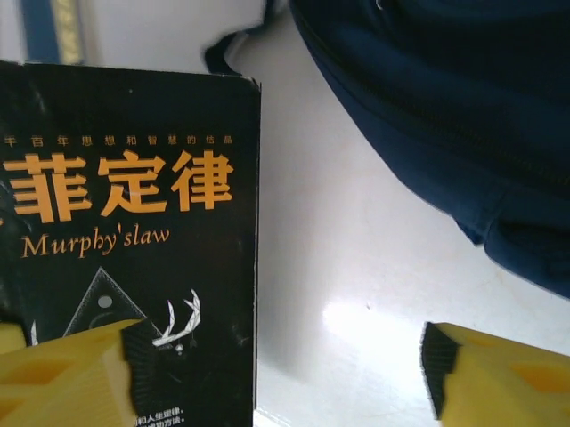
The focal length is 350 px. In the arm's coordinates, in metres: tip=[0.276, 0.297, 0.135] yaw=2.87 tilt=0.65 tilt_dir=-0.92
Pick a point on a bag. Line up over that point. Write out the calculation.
Bag: pixel (444, 108)
Spot straight below the gripper: (399, 255)
Error right in the picture ≈ 0.029 m
Error up in the picture ≈ 0.068 m
Picture right, in the arm's axes = (cos(yaw), sin(yaw)) = (cos(2.87), sin(2.87)) = (-0.963, 0.268)
Picture up, in the arm's axes = (-sin(yaw), cos(yaw)) = (-0.268, -0.963)
Move = error right × picture right + error up × picture up = 0.029 × (-0.963, 0.268) + 0.068 × (-0.268, -0.963) = (-0.046, -0.058) m
Goal = tip + move = (0.276, 0.297) + (-0.046, -0.058) = (0.230, 0.239) m
Distance to move = √((-0.046)² + (-0.058)²) = 0.074 m
Lined up before moving (within 0.02 m)? 0.074 ≥ 0.02, so no
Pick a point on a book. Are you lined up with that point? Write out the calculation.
Book: pixel (134, 222)
Spot straight below the gripper: (399, 255)
Error right in the picture ≈ -0.093 m
Error up in the picture ≈ 0.024 m
Picture right, in the arm's axes = (cos(yaw), sin(yaw)) = (cos(2.87), sin(2.87)) = (-0.963, 0.268)
Picture up, in the arm's axes = (-sin(yaw), cos(yaw)) = (-0.268, -0.963)
Move = error right × picture right + error up × picture up = -0.093 × (-0.963, 0.268) + 0.024 × (-0.268, -0.963) = (0.083, -0.048) m
Goal = tip + move = (0.276, 0.297) + (0.083, -0.048) = (0.359, 0.249) m
Distance to move = √(0.083² + (-0.048)²) = 0.096 m
Lined up (within 0.02 m)? 0.096 ≥ 0.02, so no
